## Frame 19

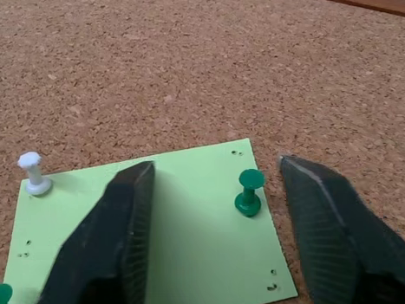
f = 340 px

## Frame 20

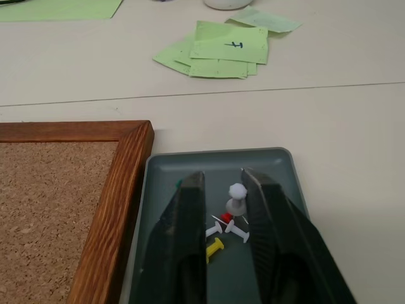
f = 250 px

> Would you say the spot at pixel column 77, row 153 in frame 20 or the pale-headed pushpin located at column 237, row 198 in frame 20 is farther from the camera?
spot at pixel column 77, row 153 in frame 20
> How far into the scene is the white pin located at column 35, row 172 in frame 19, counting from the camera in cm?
10.0
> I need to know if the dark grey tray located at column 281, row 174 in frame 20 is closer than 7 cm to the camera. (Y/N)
N
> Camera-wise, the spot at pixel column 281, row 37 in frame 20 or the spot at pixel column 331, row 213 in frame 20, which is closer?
spot at pixel column 331, row 213 in frame 20
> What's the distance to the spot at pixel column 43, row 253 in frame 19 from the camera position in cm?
9.4
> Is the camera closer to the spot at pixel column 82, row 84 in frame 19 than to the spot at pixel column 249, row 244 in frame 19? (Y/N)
N
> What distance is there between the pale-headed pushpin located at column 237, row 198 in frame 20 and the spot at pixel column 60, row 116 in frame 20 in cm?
19.4
